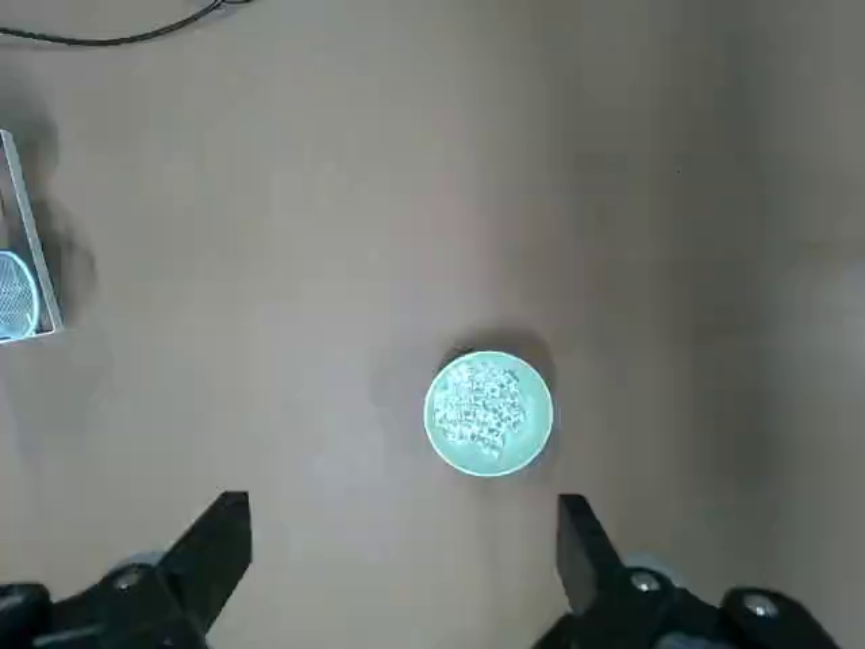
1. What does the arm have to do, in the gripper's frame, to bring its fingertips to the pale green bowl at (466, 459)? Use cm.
Right: 3.6 cm, down: 14.1 cm and forward: 40.5 cm
